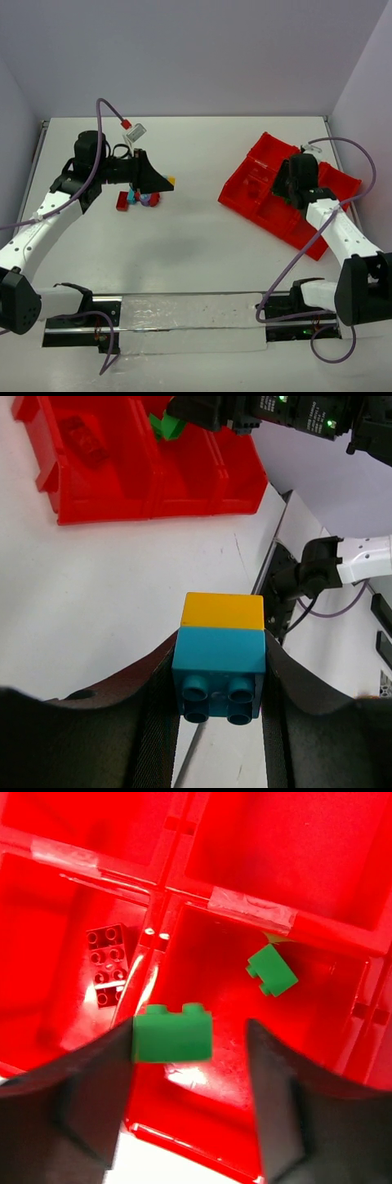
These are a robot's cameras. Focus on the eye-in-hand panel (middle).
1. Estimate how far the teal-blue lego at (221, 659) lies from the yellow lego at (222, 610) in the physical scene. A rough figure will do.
Approximately 1 inch
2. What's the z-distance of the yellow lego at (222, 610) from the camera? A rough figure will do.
Approximately 5 inches
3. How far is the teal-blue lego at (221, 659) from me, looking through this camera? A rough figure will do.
Approximately 4 inches
